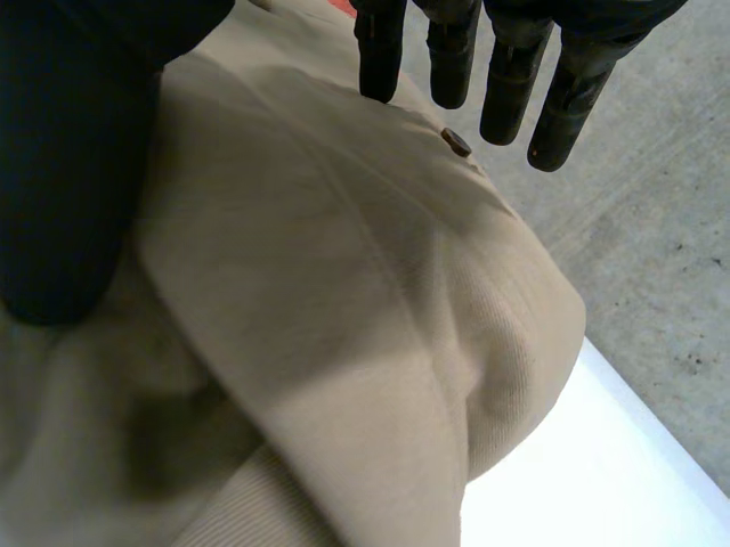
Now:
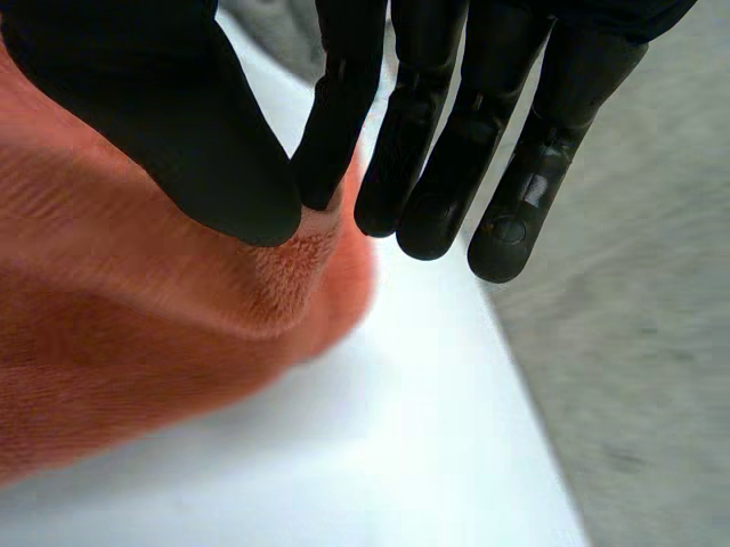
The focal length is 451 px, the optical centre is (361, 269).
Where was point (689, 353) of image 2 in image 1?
[720, 256]
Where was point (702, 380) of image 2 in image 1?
out of view
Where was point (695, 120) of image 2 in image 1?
[664, 59]
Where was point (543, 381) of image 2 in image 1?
[596, 318]
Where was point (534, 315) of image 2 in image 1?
[569, 262]
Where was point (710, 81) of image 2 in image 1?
[666, 25]
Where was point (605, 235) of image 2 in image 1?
[613, 176]
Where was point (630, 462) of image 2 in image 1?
[697, 364]
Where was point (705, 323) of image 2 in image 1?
[726, 226]
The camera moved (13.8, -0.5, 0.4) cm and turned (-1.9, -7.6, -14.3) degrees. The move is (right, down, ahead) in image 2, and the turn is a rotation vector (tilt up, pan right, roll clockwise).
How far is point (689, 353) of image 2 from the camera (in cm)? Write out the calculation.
Same point in image 1: (720, 256)
Lens distortion: small
With the camera's turn undone = (720, 256) rotated by (1.9, 7.6, 14.3) degrees = (821, 347)
Parallax in x = 821 − 689 = 132 px
Pixels from centre = 821 − 361 = 460 px
Depth = (focal length × move right − pixels from centre × move ahead) / parallax = (451 × 13.8 − 460 × 0.4) / 132 = (6223.8 − 184) / 132 = 6039.8 / 132 = 45.8 cm
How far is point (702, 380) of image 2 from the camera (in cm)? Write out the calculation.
Same point in image 1: out of view, so can't triangulate
Depth by eye ≈ 44.2 cm
